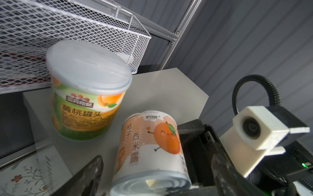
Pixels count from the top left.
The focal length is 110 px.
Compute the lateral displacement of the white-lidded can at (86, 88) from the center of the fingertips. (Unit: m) left: 0.056 m
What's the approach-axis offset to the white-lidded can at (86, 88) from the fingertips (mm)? approximately 23 mm
